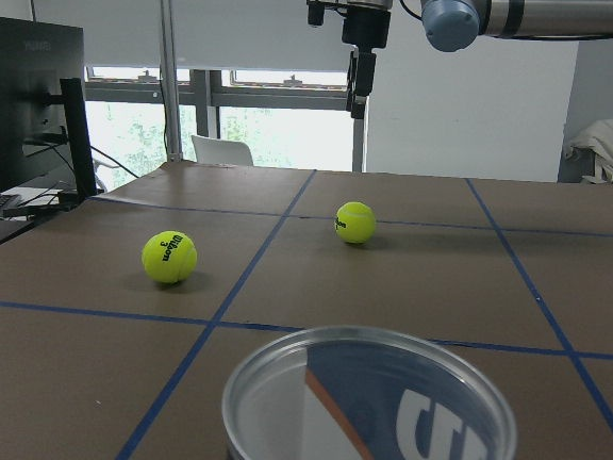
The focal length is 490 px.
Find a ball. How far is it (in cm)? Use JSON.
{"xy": [168, 252], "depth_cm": 63.2}
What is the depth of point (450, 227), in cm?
91.3
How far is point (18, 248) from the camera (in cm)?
74.8
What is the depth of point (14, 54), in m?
0.920
